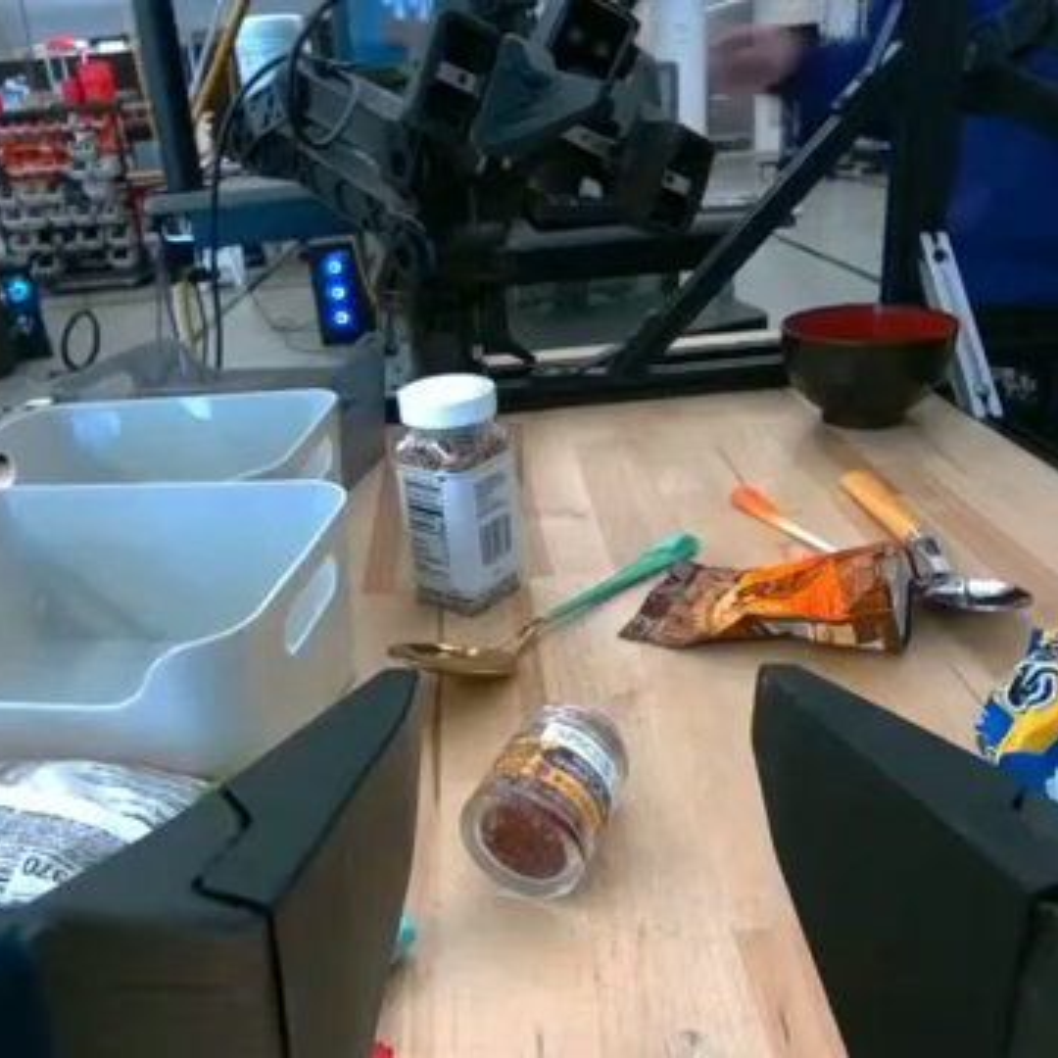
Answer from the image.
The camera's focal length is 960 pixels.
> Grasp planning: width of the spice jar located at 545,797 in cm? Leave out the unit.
3.8
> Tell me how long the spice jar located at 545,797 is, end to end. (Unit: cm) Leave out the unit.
6.1
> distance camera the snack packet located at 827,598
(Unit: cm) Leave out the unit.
39.4
